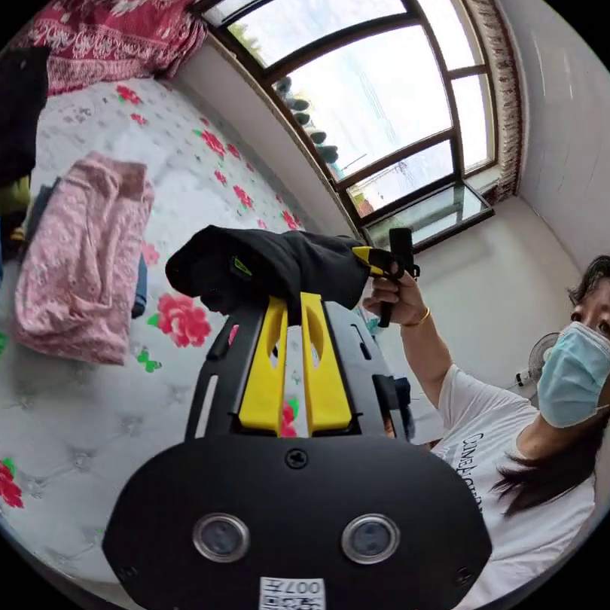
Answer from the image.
Operator: i need the depth for pixel 454,355
Roughly is fine.
Robot: about 1.4 m
Operator: i need the depth for pixel 398,199
Roughly is fine.
Robot: about 1.7 m
Operator: i need the depth for pixel 472,281
Roughly is fine.
Robot: about 1.5 m
Operator: i need the depth for pixel 402,197
Roughly is fine.
Robot: about 1.6 m
Operator: i need the depth for pixel 461,355
Roughly is fine.
Robot: about 1.4 m
Operator: i need the depth for pixel 390,287
Roughly is fine.
Robot: about 0.4 m
Operator: If you stretched a string from pixel 402,197 straight to pixel 390,287, how long would it be? Roughly is fine.
Robot: about 1.7 m
Operator: What is the true 3D distance from pixel 472,281 to pixel 398,199? Roughly is fine.
Robot: about 1.0 m
